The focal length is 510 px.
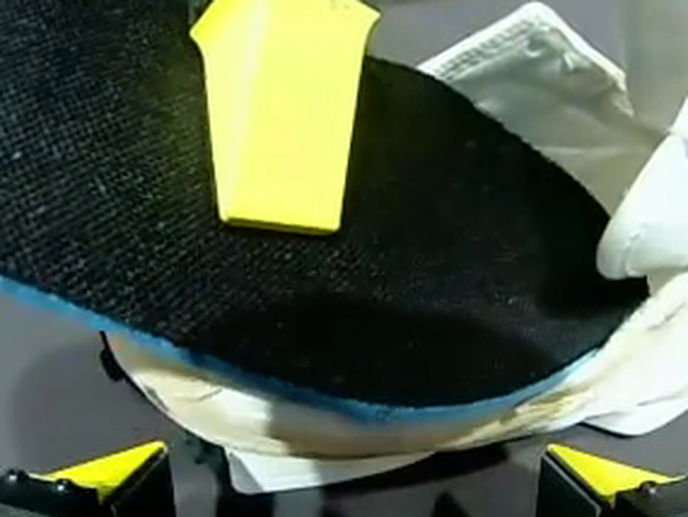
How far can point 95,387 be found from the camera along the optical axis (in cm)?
19.3

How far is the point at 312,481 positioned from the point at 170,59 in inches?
5.77

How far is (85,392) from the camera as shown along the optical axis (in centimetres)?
19.2

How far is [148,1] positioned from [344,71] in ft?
0.118

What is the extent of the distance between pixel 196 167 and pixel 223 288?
0.018 m

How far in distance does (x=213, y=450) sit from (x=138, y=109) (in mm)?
150

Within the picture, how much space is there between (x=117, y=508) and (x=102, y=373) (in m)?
0.137

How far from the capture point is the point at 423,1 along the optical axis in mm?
292

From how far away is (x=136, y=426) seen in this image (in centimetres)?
18.6

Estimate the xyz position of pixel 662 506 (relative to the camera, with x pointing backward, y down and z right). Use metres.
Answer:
(-0.063, 0.040, 0.050)

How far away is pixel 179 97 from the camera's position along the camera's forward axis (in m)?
0.071

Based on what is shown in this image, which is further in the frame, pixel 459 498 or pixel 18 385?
pixel 18 385

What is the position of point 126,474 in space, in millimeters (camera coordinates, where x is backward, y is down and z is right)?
(-84, 40, -41)

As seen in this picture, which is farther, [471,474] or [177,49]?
[471,474]

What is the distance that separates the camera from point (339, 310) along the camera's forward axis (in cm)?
7.6

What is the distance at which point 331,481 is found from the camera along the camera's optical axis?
0.556 feet

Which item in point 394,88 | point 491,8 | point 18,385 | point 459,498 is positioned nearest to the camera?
point 394,88

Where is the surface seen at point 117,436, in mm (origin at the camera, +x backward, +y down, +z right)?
(-184, 71, -93)

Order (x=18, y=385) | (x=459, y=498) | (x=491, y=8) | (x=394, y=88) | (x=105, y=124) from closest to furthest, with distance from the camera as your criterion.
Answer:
(x=105, y=124) < (x=394, y=88) < (x=459, y=498) < (x=18, y=385) < (x=491, y=8)

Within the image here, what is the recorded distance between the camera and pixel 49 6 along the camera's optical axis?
2.39 inches

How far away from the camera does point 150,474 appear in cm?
9.1

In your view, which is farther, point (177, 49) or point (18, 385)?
point (18, 385)

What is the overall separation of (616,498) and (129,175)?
92 millimetres
